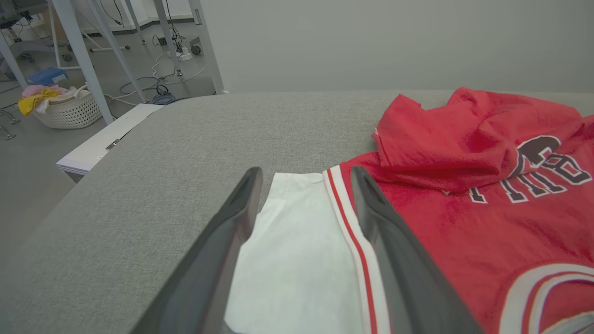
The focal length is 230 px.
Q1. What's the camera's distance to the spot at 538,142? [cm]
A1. About 23.1 cm from the camera.

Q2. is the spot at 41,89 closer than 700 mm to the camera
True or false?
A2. False.

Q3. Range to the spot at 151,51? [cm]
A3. It's about 187.8 cm away.

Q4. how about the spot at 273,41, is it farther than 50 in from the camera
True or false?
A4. False.

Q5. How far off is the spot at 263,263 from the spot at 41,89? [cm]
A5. 142.2 cm

